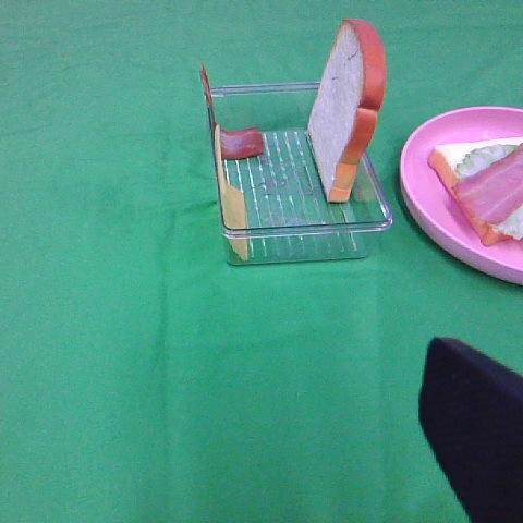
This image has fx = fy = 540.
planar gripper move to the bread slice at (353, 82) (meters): right by 0.120; up by 0.036
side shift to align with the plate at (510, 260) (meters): right by 0.250
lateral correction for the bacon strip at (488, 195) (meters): right by 0.241
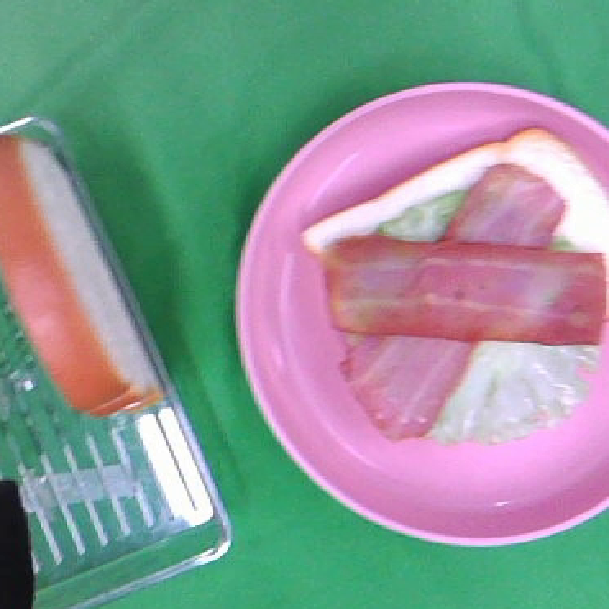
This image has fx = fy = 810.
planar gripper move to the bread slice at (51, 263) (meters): left by 0.087; up by 0.001
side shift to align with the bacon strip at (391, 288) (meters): right by 0.022
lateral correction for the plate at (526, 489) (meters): right by 0.085
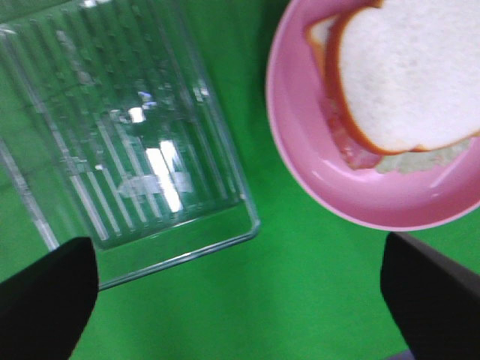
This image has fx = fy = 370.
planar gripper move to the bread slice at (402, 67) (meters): right by 0.103; up by 0.046
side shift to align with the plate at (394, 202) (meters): right by 0.126
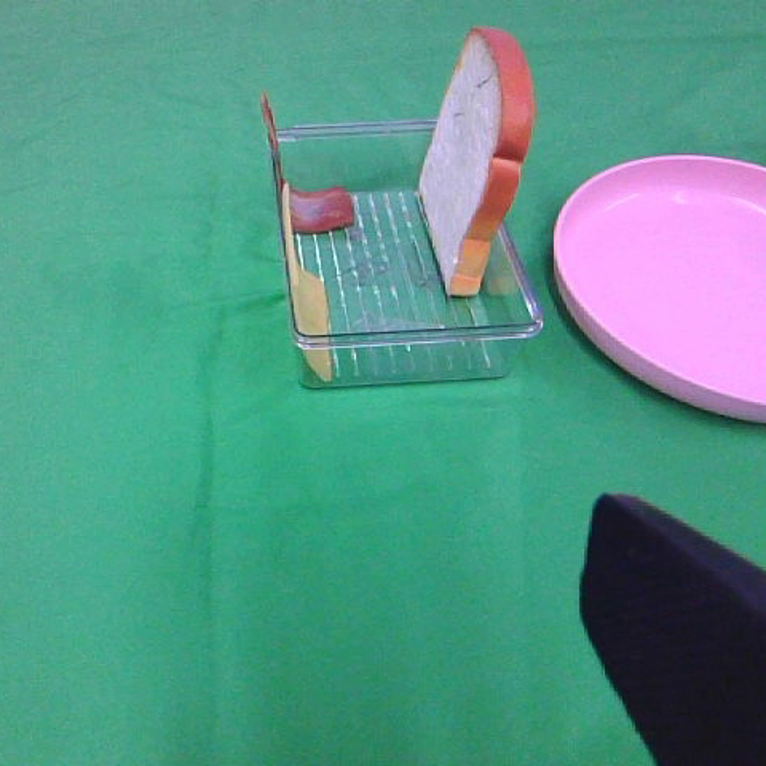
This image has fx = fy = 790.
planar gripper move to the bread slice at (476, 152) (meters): right by 0.119; up by 0.018
